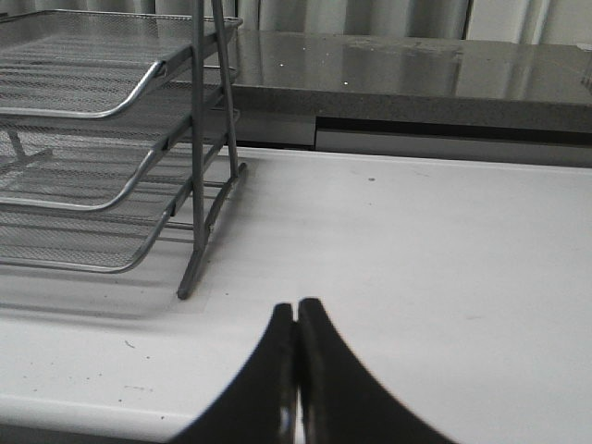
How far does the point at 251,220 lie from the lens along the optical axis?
507mm

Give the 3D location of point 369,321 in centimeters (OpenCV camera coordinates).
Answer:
(6.2, 9.0, 37.2)

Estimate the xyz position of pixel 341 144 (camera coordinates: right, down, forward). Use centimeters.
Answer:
(7.3, -10.0, 68.5)

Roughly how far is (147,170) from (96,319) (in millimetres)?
129

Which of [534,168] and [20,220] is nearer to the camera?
[20,220]

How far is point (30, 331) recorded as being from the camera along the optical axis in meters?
0.35

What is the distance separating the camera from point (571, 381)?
32.5 centimetres

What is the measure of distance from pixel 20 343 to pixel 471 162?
0.59 metres

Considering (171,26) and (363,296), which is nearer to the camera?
(363,296)

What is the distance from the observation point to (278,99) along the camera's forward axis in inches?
25.74

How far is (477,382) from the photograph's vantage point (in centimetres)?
32.2

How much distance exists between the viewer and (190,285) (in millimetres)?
393

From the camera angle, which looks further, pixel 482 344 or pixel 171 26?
pixel 171 26

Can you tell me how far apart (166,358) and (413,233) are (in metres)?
0.29

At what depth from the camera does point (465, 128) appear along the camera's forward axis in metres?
0.66

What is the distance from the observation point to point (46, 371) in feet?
1.04

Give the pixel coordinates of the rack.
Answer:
(112, 140)

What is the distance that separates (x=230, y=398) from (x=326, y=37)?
112.5 cm
